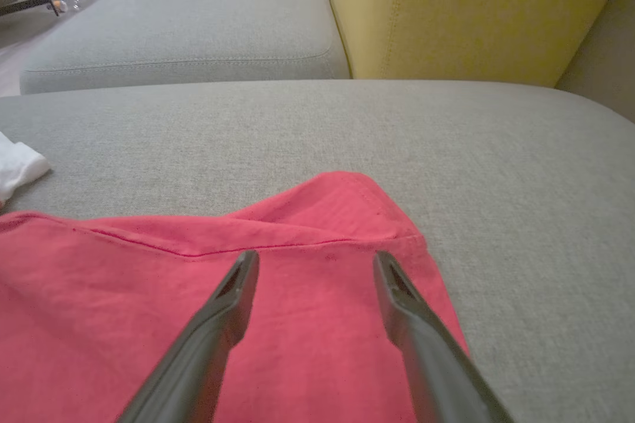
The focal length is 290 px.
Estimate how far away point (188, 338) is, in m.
0.072
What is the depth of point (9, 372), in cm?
11.2
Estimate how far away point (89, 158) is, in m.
0.206
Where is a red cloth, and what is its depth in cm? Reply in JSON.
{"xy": [69, 295], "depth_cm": 12.4}
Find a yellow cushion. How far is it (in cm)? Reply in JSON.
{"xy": [484, 40], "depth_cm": 37.9}
